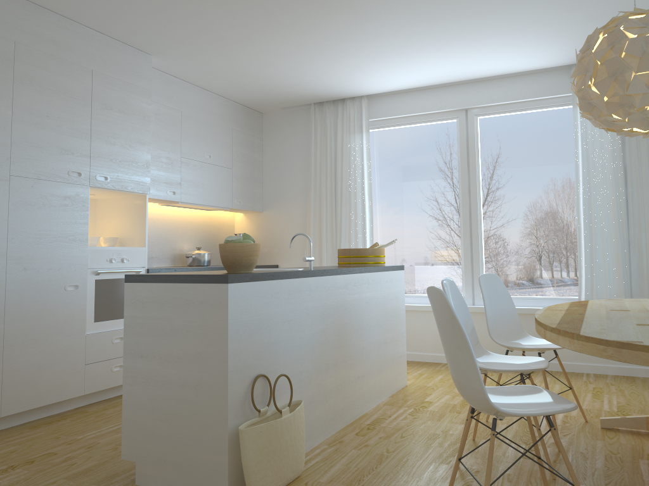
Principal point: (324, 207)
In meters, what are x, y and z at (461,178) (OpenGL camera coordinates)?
(1.34, 0.28, -5.49)

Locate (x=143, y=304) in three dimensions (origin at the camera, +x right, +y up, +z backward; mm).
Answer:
(-840, -448, -2604)

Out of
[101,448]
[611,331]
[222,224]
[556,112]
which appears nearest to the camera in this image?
[611,331]

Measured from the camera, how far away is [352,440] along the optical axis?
3.13m

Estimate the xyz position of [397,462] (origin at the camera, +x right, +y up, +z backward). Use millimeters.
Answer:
(359, -1264, -2773)

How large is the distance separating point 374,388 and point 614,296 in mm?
2279

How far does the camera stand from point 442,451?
293 centimetres

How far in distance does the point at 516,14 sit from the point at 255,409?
124 inches

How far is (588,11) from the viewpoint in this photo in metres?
3.90

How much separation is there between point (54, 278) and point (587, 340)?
321cm

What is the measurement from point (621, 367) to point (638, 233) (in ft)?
3.71

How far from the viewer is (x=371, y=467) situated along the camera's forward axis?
8.92 feet

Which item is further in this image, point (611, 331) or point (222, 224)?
point (222, 224)

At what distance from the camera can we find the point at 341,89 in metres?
5.63

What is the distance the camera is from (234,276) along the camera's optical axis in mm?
2449

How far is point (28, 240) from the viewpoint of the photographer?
11.6 ft

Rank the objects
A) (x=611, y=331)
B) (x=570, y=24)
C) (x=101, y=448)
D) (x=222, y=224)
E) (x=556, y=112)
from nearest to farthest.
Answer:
1. (x=611, y=331)
2. (x=101, y=448)
3. (x=570, y=24)
4. (x=556, y=112)
5. (x=222, y=224)

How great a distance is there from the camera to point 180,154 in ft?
17.0

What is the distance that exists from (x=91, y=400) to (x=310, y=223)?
280 cm

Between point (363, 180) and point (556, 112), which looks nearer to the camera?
point (556, 112)

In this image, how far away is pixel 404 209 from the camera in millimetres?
5757

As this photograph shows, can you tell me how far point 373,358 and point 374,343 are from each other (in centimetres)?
10

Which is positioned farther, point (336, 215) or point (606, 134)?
point (336, 215)
